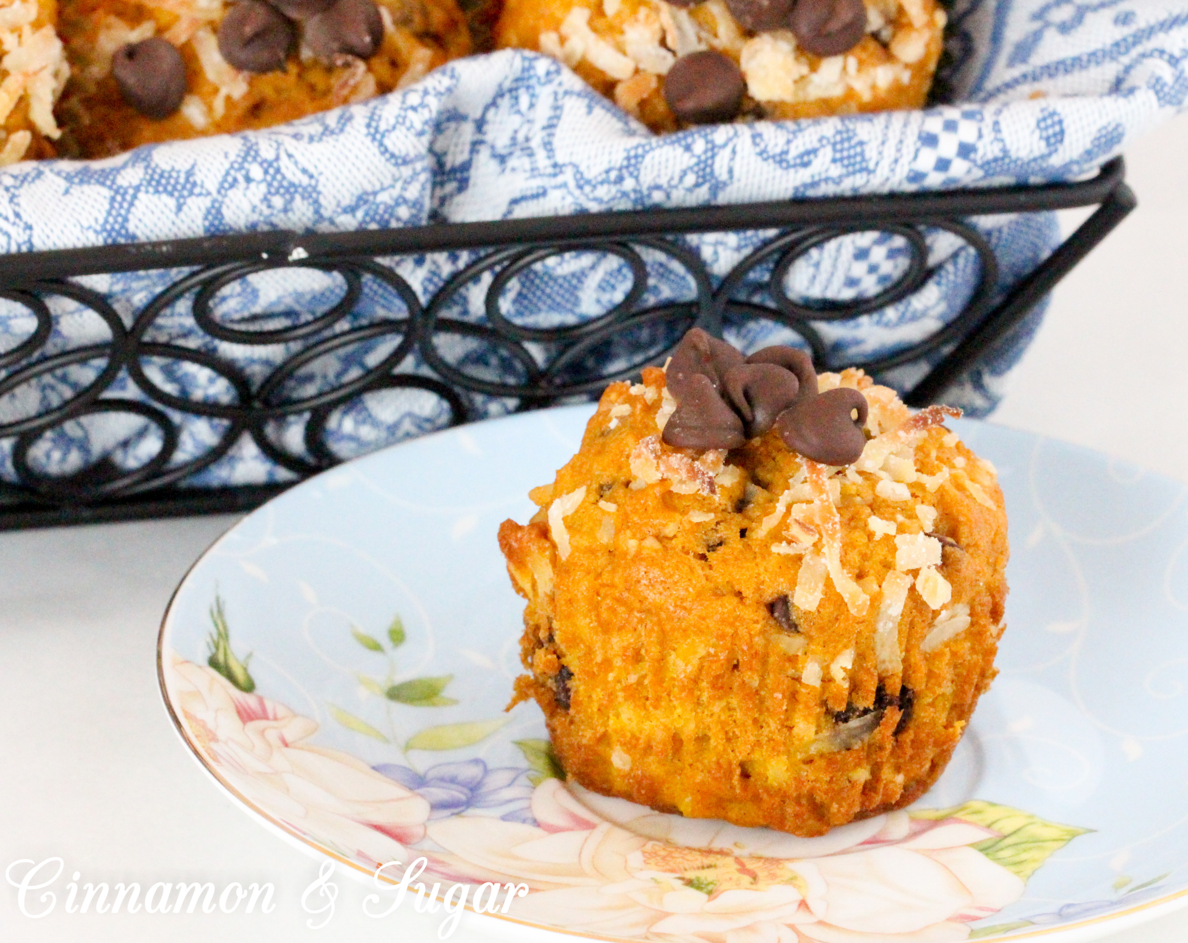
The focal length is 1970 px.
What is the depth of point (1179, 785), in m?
0.276
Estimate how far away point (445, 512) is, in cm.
33.2
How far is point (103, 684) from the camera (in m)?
0.326
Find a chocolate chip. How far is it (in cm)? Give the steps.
Pixel: (826, 426)
Endpoints: (779, 433), (865, 420)
Apparent span = sqrt((865 - 779)^2 + (433 - 420)^2) = 87 px
Real span: about 1.1 cm
Depth = focal length * real span / apparent span = 1970 * 1.1 / 87 = 24.9 cm
